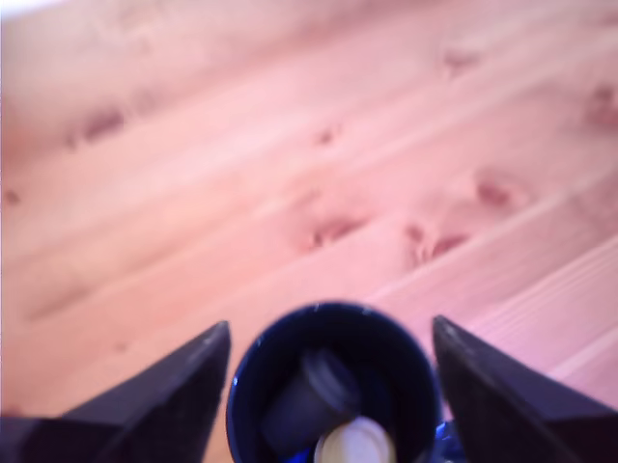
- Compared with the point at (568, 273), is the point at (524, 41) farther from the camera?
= Yes
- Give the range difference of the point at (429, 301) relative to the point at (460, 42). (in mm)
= -127
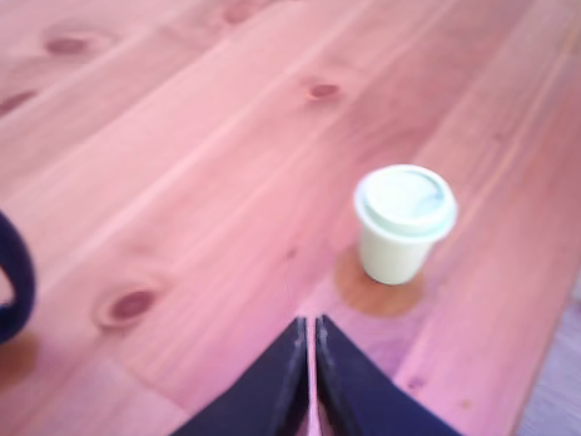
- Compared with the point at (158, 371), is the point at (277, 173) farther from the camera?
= Yes
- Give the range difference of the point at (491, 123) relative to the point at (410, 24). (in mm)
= -58
